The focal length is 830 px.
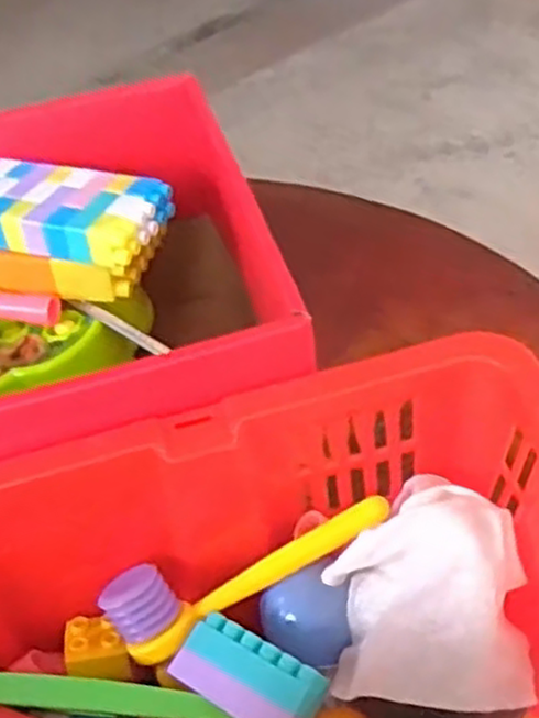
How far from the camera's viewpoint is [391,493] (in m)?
0.434

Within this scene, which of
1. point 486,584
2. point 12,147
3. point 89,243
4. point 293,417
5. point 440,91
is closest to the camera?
point 486,584

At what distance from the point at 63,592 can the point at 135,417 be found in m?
0.113

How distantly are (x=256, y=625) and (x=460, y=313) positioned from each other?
13.60 inches

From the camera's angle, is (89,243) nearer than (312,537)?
No

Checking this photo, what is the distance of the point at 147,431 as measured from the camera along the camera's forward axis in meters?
0.393

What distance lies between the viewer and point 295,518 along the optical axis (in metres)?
0.429

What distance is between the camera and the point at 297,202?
2.628ft

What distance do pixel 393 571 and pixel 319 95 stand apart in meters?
1.651

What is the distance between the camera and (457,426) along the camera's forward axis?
1.390ft

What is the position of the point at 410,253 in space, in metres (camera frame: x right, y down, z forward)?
(0.127, -0.090, 0.766)

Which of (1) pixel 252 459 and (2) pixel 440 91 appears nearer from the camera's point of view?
(1) pixel 252 459

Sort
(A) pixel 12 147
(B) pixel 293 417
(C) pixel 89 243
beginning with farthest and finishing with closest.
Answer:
1. (A) pixel 12 147
2. (C) pixel 89 243
3. (B) pixel 293 417

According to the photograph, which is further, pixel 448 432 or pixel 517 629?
pixel 448 432

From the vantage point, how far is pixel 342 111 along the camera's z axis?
1873mm

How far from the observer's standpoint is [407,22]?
6.544 ft

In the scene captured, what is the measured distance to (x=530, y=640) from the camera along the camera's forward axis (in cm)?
37.2

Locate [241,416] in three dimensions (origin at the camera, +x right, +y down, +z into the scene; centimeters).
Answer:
(-1.3, 2.8, 38.8)

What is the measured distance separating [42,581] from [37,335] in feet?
0.572

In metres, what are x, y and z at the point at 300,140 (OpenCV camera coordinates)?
(0.066, -0.439, 1.805)

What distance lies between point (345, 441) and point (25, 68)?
6.611 ft

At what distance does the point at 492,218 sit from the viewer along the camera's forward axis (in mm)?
1527

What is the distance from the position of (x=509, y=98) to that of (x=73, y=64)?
1.038 metres
